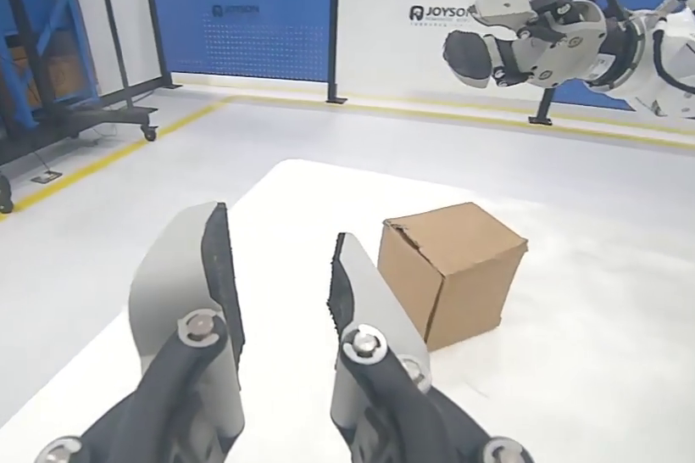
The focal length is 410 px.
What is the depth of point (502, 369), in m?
0.31
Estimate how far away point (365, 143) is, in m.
2.33
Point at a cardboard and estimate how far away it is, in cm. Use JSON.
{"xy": [449, 264], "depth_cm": 28.7}
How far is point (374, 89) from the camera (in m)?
2.93
